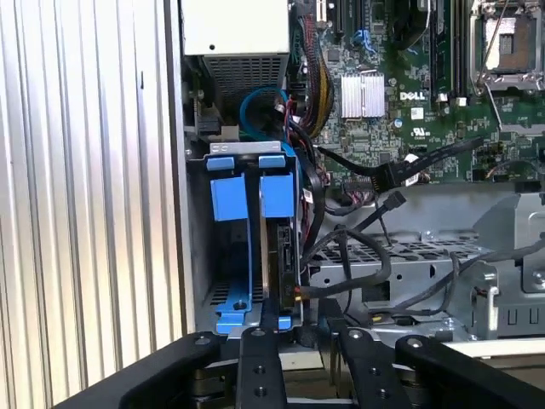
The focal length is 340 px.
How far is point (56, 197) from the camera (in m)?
0.354
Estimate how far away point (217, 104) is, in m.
0.259
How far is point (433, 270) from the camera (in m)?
0.278
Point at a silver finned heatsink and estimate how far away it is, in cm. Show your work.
Position in the image: (362, 91)
Edge pixels: (341, 96), (384, 95)
Size in the image = √((384 - 341)² + (96 - 95)²) = 43 px
True size ≈ 4.3 cm
Depth = focal length × true size / size in the image = 340 × 4.3 / 43 = 34.0 cm
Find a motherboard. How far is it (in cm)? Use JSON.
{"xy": [455, 66], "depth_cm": 32.5}
